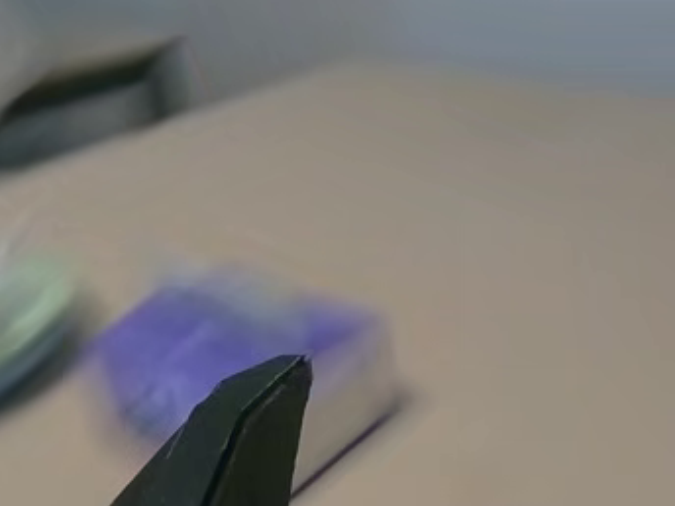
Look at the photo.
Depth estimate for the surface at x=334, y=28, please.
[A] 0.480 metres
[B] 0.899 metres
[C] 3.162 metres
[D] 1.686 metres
D

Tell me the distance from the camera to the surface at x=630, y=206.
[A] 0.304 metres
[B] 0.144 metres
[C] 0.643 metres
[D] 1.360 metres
C

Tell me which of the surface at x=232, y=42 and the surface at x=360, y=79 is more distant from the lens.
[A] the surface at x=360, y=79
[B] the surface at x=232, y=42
B

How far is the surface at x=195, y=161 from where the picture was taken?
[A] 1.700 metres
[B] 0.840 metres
B

